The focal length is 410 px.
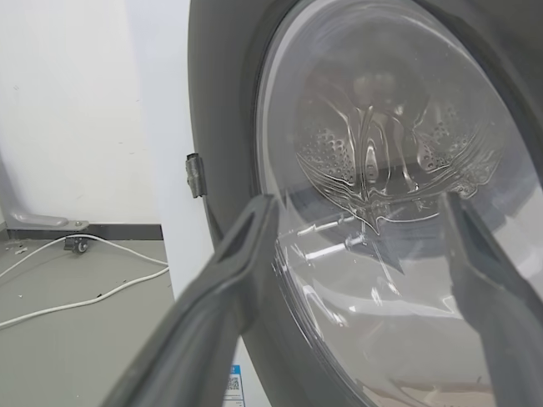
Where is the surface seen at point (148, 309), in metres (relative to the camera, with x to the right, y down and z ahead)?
(-0.265, 0.232, 1.002)

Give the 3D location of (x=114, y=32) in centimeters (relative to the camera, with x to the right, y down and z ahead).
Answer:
(-35.5, -39.4, 102.0)

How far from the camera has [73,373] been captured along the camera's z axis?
0.856m

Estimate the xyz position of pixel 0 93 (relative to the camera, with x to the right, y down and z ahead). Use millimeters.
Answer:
(-652, -271, 1139)

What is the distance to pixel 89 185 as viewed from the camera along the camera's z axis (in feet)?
4.007

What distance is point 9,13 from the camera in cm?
104.1

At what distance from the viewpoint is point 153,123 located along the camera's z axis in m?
0.477

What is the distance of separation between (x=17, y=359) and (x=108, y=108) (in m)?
0.578

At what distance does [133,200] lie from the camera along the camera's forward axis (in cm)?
122.3

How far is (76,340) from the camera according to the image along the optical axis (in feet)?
3.062

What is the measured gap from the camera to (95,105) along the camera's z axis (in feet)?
3.651

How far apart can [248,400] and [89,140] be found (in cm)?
80.5

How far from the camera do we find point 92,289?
109.1 centimetres

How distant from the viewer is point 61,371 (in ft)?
2.836
